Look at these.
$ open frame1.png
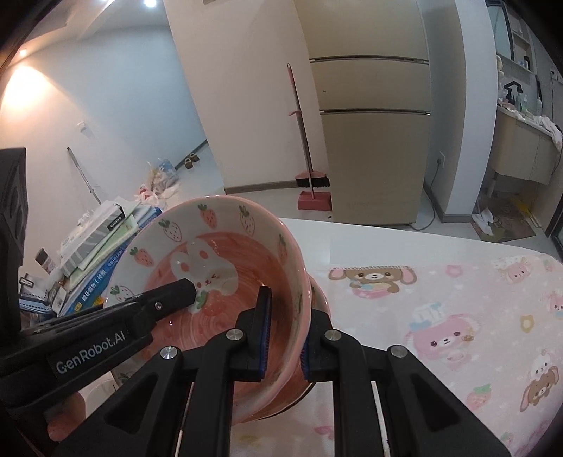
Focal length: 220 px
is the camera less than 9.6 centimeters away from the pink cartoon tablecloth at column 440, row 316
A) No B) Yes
A)
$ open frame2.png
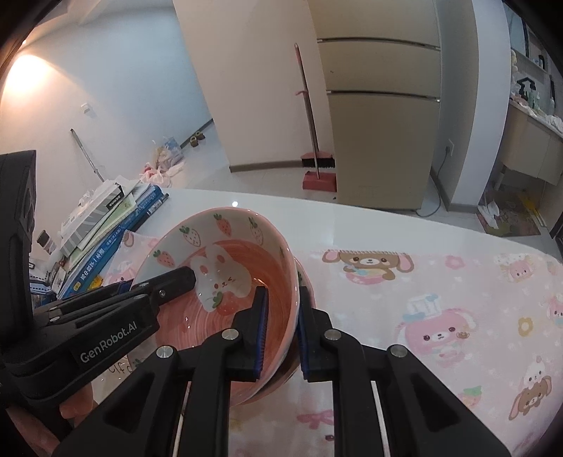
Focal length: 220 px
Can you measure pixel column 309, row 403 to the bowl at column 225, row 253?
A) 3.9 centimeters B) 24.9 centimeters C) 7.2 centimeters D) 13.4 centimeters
D)
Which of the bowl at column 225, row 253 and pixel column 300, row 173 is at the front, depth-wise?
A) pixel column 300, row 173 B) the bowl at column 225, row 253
B)
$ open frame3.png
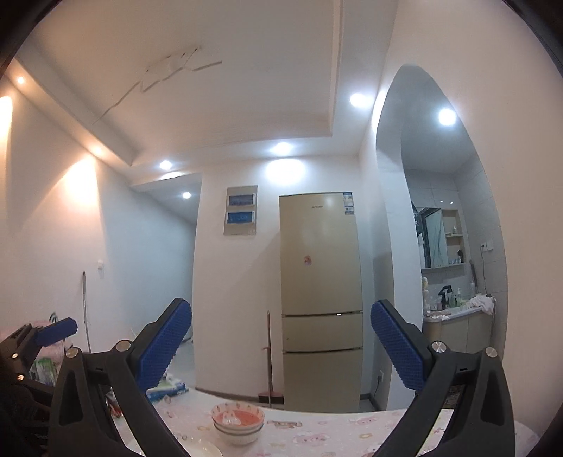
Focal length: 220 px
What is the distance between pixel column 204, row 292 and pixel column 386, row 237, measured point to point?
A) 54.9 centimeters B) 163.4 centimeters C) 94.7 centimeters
B)
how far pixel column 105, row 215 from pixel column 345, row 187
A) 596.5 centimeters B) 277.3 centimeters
B)
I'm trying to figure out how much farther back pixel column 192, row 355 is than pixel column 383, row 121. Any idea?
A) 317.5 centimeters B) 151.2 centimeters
B)
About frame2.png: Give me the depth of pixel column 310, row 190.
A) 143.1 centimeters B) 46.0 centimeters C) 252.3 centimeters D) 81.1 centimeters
A)
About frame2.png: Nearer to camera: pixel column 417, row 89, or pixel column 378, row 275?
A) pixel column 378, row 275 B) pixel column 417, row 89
A)
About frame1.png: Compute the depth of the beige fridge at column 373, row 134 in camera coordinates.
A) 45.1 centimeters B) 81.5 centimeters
B)
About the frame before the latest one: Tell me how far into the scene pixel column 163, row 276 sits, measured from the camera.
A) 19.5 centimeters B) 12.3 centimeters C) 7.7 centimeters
B)
